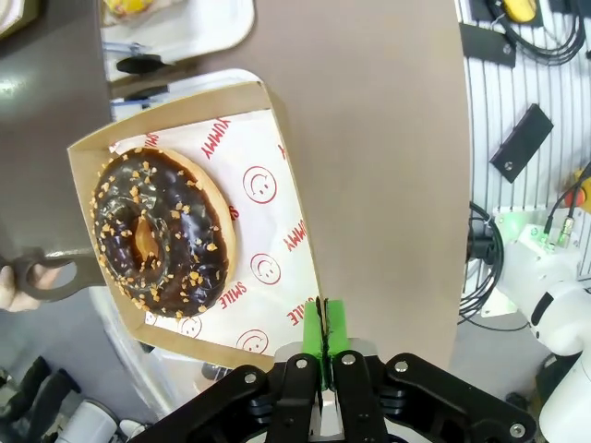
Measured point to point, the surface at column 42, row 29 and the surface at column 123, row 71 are 5.9 inches apart.
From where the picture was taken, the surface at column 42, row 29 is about 7.8 inches away.
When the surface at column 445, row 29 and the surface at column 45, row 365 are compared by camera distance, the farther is the surface at column 45, row 365.
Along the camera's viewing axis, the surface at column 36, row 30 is 7.8 inches out.
